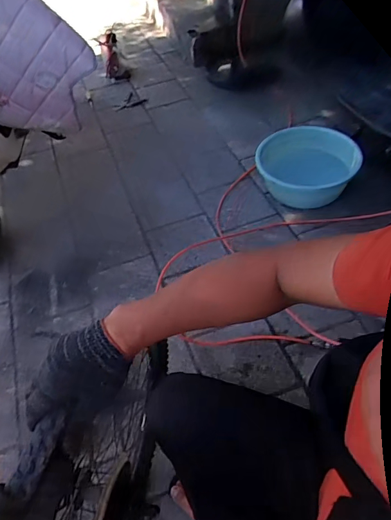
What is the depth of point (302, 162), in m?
1.52
